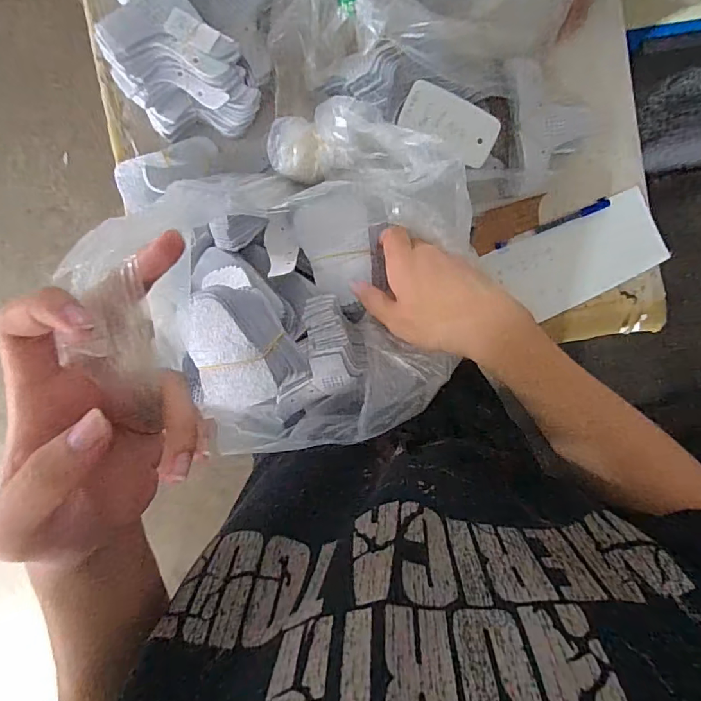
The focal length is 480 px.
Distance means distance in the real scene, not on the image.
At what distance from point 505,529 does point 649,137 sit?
1.180 metres

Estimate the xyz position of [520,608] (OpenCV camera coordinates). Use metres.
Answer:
(0.085, 0.128, 0.238)

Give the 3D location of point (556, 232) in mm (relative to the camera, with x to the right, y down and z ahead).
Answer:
(247, -141, 573)

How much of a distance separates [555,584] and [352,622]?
0.109m

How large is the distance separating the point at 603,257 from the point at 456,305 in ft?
1.109

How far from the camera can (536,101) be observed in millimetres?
512

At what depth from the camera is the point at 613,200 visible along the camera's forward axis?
57.1 cm

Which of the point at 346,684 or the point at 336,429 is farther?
the point at 336,429

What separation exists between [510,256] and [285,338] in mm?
305

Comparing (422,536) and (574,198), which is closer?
(422,536)

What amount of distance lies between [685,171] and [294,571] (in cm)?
148.6

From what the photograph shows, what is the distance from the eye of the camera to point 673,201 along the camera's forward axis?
134.3 cm

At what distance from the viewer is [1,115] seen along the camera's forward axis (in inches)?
52.31

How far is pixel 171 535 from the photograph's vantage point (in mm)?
428

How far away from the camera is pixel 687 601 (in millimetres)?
235

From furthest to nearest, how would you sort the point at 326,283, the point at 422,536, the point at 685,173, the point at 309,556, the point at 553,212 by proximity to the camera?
the point at 685,173, the point at 553,212, the point at 326,283, the point at 309,556, the point at 422,536

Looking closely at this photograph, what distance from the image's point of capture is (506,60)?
0.487 meters

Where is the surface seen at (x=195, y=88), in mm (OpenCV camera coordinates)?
(-149, -252, 460)

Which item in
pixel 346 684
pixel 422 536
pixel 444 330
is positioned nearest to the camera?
pixel 346 684

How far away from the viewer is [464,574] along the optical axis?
0.867 ft

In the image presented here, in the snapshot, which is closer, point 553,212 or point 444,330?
point 444,330

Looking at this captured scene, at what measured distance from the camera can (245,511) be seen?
351 mm

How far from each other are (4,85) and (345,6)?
137.2cm
